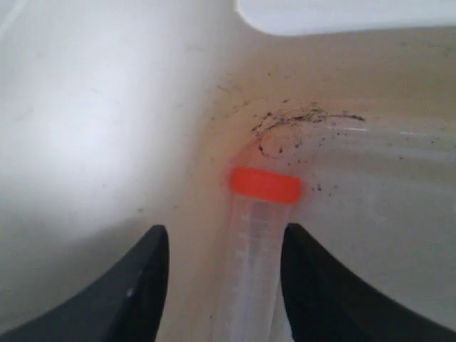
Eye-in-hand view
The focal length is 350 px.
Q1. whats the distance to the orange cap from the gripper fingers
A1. approximately 0.050 m

